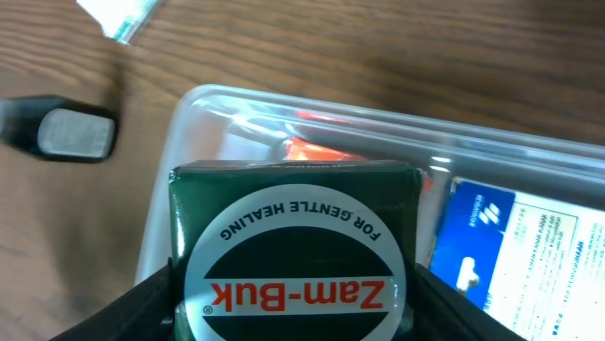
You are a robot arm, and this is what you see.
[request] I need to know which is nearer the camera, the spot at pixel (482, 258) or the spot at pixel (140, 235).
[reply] The spot at pixel (482, 258).
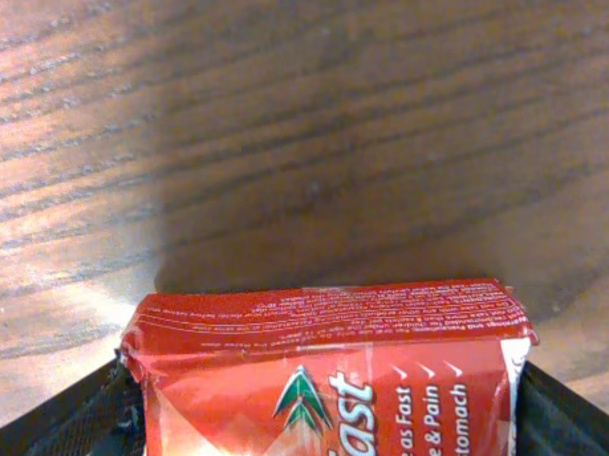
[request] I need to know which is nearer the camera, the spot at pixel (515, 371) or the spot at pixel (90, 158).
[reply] The spot at pixel (515, 371).
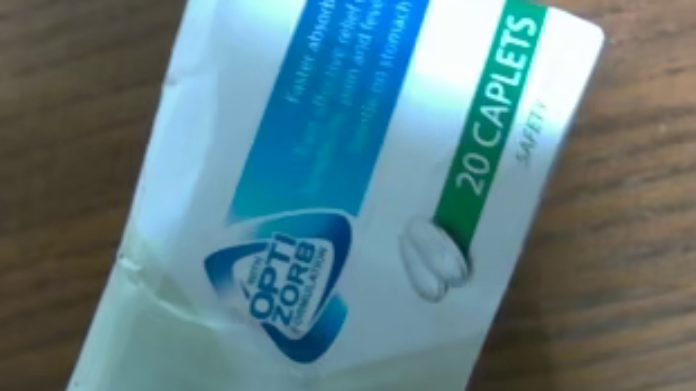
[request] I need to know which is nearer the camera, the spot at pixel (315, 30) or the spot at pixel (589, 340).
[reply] The spot at pixel (315, 30).
